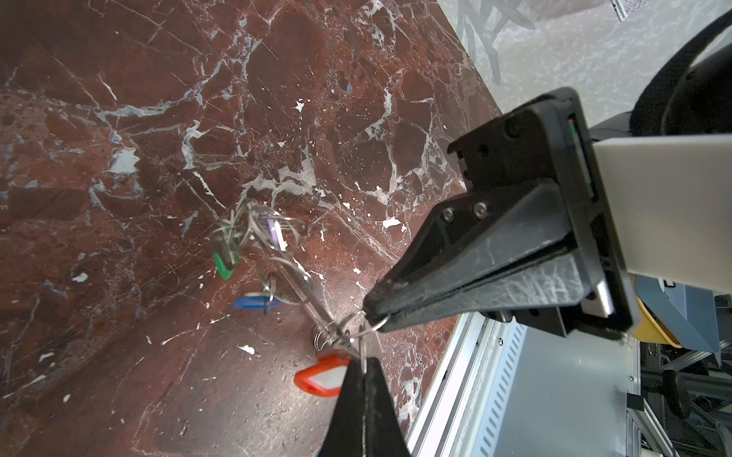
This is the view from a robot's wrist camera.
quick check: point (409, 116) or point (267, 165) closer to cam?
point (267, 165)
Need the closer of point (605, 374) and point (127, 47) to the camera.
point (127, 47)
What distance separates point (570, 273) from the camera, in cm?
9.8
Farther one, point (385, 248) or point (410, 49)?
point (410, 49)
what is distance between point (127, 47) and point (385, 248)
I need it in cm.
27.8
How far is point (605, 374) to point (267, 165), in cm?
73.4
